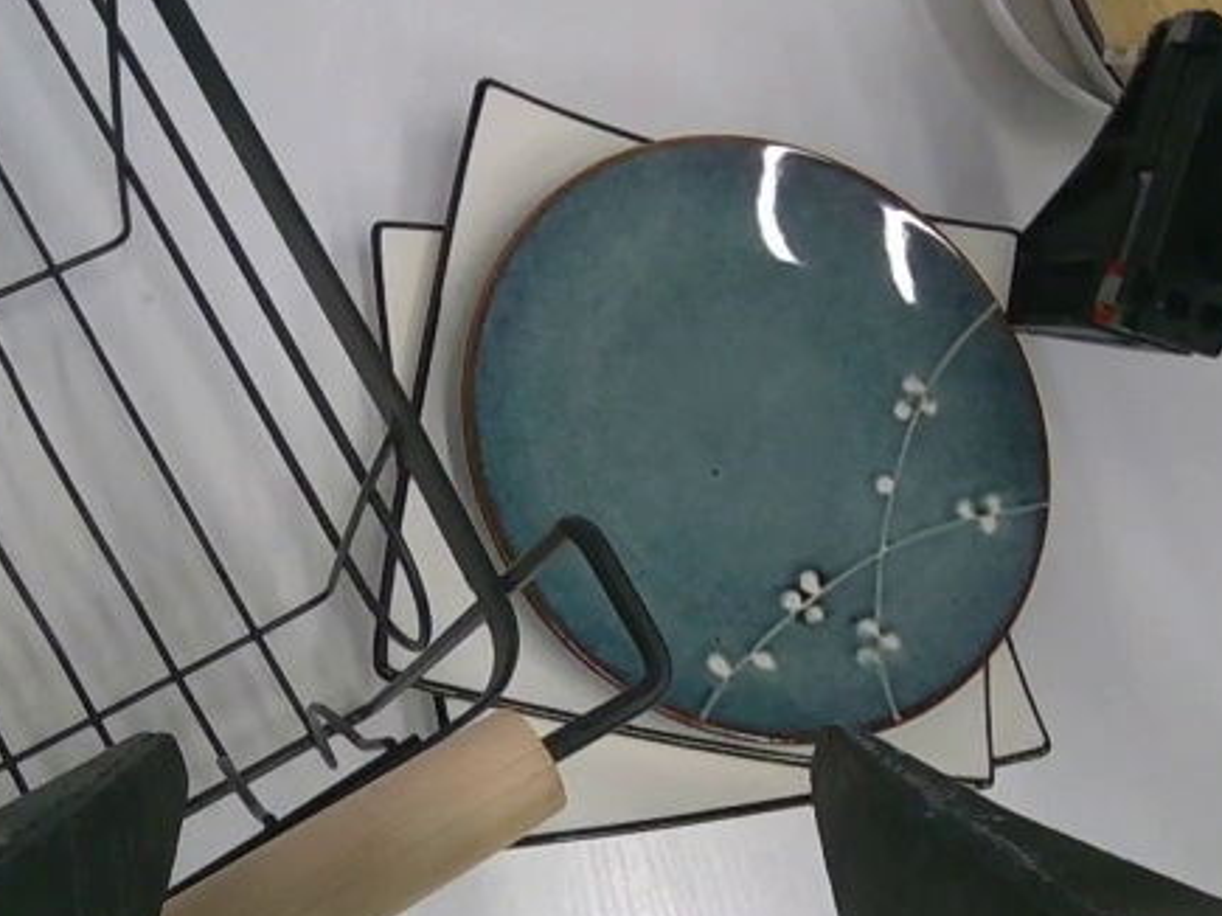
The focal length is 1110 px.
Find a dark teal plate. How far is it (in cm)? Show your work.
Location: (737, 361)
Edge pixels: (538, 211), (991, 656)
Size in pixels = sqrt((991 - 538)**2 + (656 - 211)**2) = 635 px
Real size ~ 22.0 cm
Depth = focal length * real size / size in pixels = 1110 * 22.0 / 635 = 38.5 cm
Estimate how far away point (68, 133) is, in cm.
37.6
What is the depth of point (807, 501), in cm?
38.2
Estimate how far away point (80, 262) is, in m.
0.364
